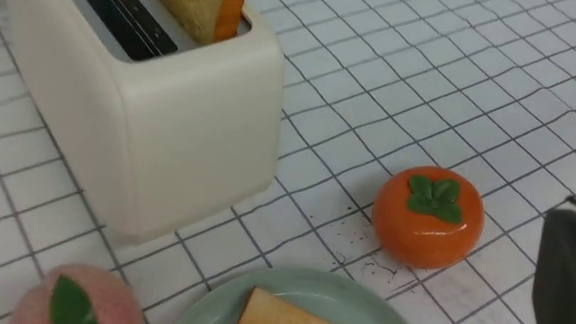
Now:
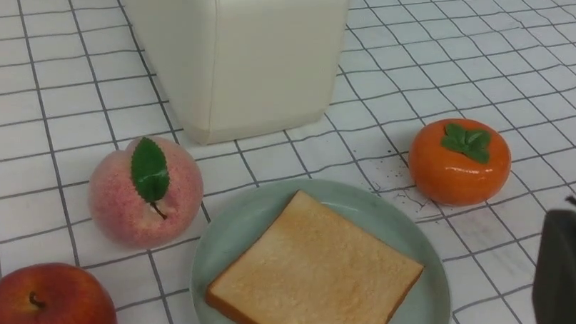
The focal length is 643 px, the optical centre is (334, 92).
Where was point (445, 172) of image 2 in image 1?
[416, 240]
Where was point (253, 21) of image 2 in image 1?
[176, 114]
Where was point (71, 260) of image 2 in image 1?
out of view
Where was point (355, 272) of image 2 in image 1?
out of view
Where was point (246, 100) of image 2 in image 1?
[180, 193]
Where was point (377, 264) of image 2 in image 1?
out of view
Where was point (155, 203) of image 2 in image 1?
out of view
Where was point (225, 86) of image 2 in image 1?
[153, 186]
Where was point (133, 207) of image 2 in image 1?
out of view
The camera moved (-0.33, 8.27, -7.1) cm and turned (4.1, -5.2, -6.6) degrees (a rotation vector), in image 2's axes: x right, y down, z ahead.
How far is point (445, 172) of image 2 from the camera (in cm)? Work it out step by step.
Match in image 1: (416, 240)
Lens distortion: small
Corrected for the turn = (416, 240) rotated by (-4.1, 5.2, 6.6) degrees = (457, 304)
Shift in y = 304 − 172 = 132 px
Pixels from centre = 304 − 92 = 212 px
Depth = (focal length × move down − pixels from centre × move ahead) / shift = (643 × 8.27 − 212 × (-7.1)) / 132 = (5317.61 − (-1505.2)) / 132 = 6822.81 / 132 = 51.7 cm
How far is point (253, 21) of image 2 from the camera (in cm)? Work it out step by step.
Match in image 1: (176, 114)
Lens distortion: small
Corrected for the turn = (176, 114) rotated by (-4.1, 5.2, 6.6) degrees = (232, 145)
Shift in y = 145 − 21 = 124 px
Pixels from centre = 145 − 92 = 53 px
Depth = (focal length × move down − pixels from centre × move ahead) / shift = (643 × 8.27 − 53 × (-7.1)) / 124 = (5317.61 − (-376.3)) / 124 = 5693.91 / 124 = 45.9 cm
